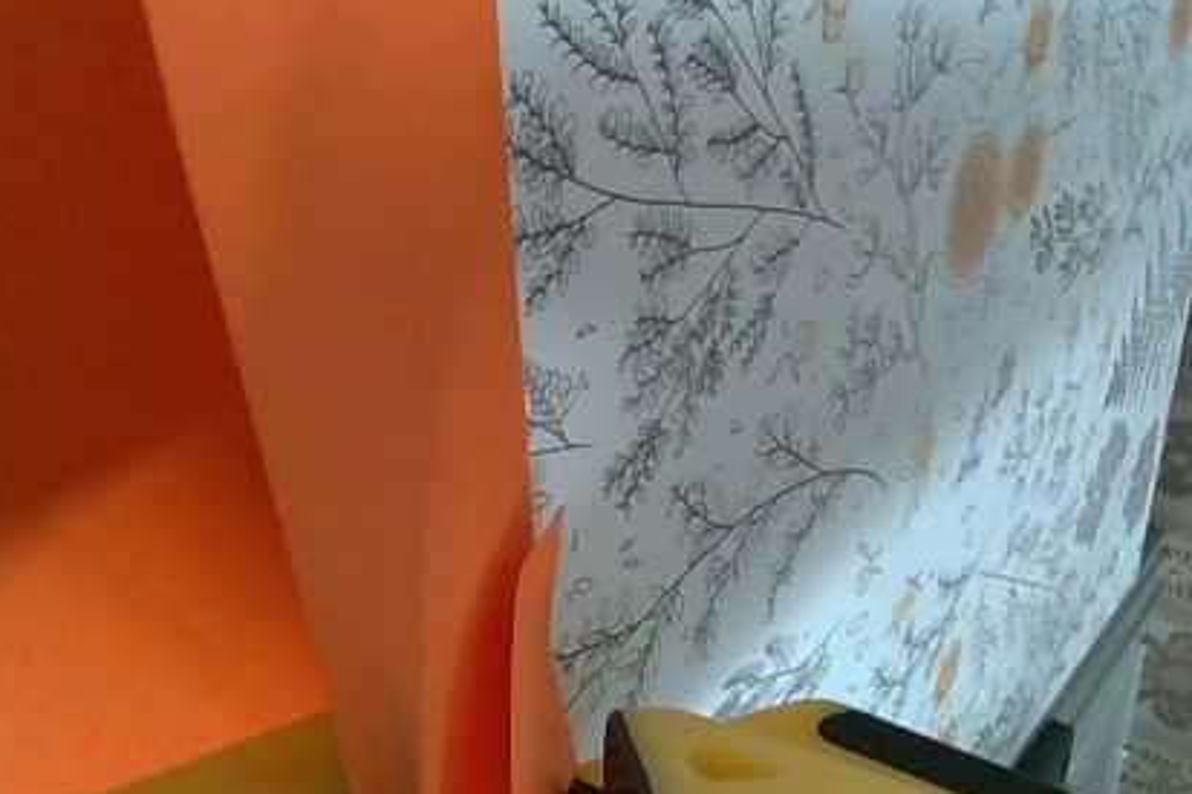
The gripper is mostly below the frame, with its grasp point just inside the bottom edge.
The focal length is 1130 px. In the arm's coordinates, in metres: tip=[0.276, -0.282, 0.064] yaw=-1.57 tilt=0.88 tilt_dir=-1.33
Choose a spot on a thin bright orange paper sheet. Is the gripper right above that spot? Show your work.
Thin bright orange paper sheet: at (102, 428)
Spot straight below the gripper: (180, 590)
Offset right in the image ~ -0.008 m
Offset up in the image ~ 0.021 m
Image right, in the arm's axes = (cos(yaw), sin(yaw)) = (cos(-1.57), sin(-1.57)) = (0.001, -1.000)
Image up, in the arm's axes = (-sin(yaw), cos(yaw)) = (1.000, 0.001)
Move = offset right * image right + offset up * image up = -0.008 * (0.001, -1.000) + 0.021 * (1.000, 0.001) = (0.021, 0.008) m
Goal = tip + move = (0.276, -0.282) + (0.021, 0.008) = (0.297, -0.274) m
Distance to move = sqrt(0.021**2 + 0.008**2) = 0.022 m
Lined up (within 0.02 m)? 0.022 >= 0.02, so no
